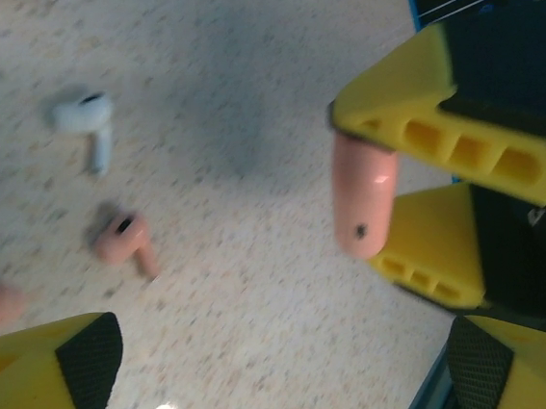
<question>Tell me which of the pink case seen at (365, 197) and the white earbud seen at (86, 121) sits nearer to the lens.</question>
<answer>pink case</answer>
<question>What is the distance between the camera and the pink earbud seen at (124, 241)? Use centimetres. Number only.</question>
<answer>14.8</answer>
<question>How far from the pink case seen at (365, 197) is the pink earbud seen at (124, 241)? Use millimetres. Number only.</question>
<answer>94</answer>
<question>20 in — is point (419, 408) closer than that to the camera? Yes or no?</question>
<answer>yes</answer>
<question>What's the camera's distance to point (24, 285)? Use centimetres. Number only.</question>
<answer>13.0</answer>
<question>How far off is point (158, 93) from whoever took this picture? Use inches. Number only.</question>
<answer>7.3</answer>
